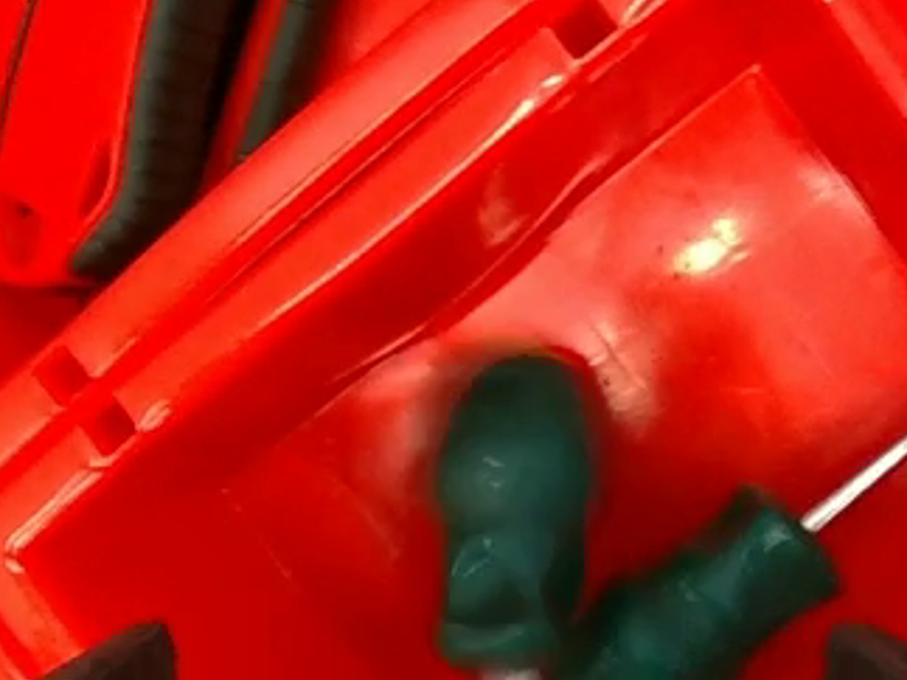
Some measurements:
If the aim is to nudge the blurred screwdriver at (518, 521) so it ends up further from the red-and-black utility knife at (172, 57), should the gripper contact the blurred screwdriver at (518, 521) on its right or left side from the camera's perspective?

left

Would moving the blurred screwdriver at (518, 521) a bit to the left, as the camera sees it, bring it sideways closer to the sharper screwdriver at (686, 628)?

no

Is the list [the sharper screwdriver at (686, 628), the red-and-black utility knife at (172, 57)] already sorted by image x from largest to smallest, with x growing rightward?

yes

